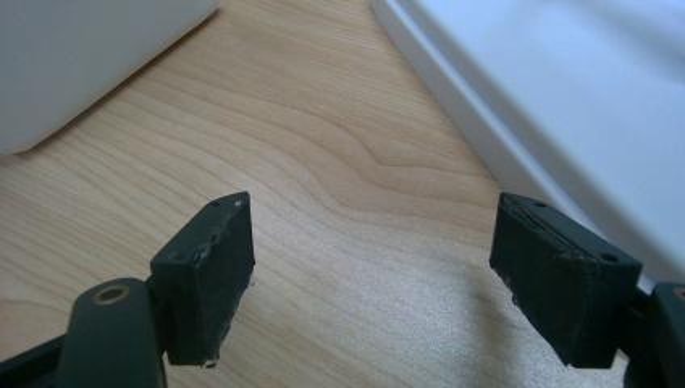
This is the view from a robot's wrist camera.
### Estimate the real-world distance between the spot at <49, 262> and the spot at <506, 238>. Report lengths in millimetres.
About 167 millimetres

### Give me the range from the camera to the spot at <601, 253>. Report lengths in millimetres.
About 65 millimetres

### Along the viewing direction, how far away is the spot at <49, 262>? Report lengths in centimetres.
About 13.9 centimetres

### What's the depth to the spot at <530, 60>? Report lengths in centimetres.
About 13.1 centimetres

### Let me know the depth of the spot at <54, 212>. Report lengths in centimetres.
About 15.3 centimetres

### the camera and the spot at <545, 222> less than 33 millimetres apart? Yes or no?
No

